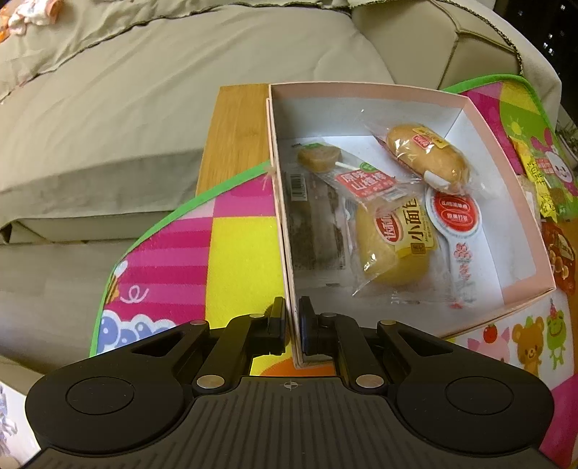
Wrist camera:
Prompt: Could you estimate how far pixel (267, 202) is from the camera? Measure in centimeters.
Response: Its depth is about 21.5 centimeters.

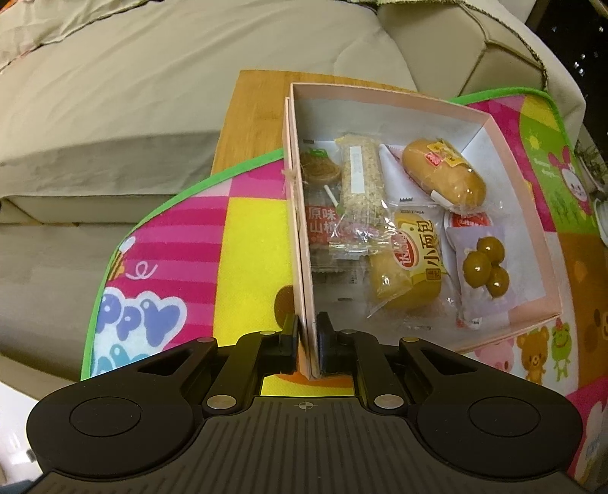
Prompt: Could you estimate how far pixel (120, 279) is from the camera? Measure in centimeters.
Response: Its depth is about 17.9 centimeters.

